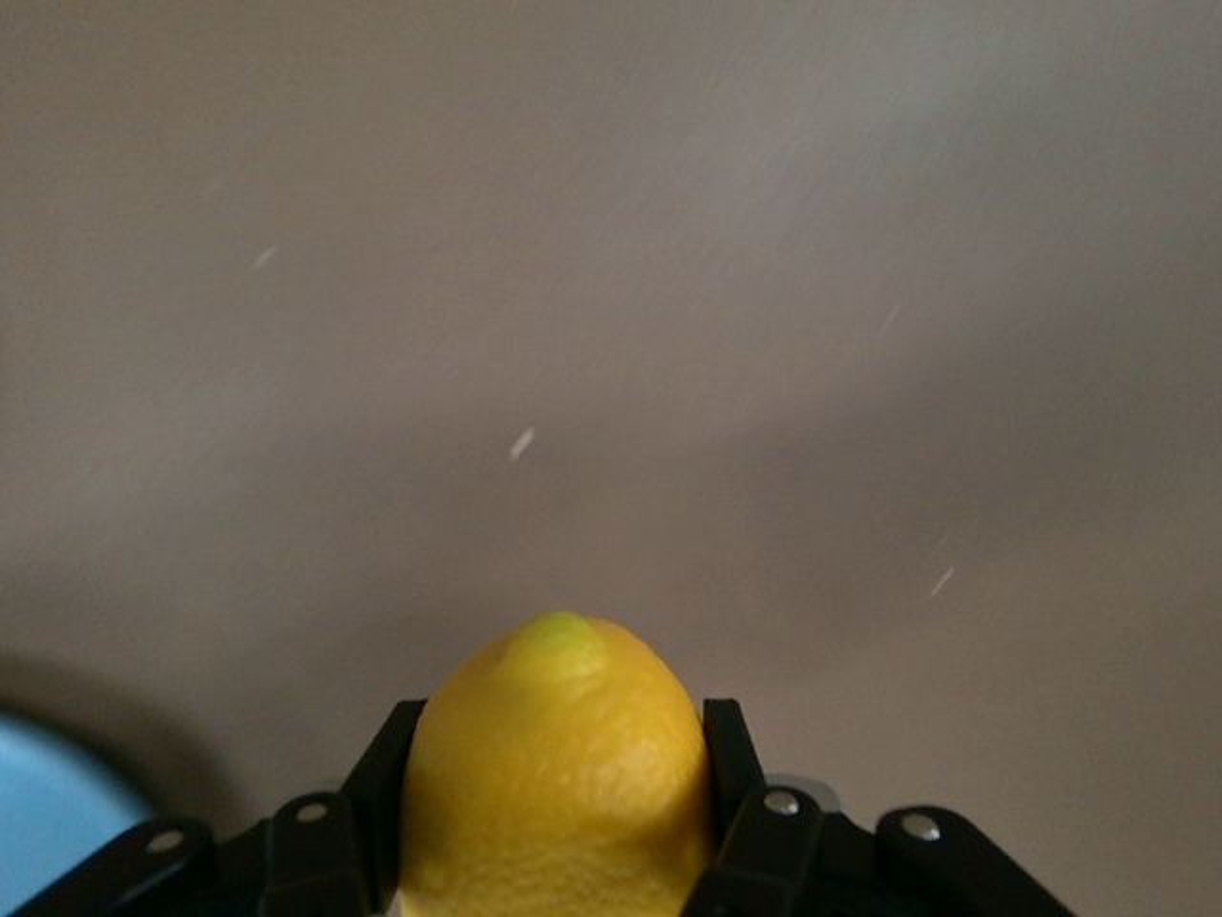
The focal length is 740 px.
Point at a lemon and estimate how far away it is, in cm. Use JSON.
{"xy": [558, 778], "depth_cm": 11.3}
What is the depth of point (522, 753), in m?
0.12
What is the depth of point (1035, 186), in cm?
24.2
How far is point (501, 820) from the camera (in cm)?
11.1
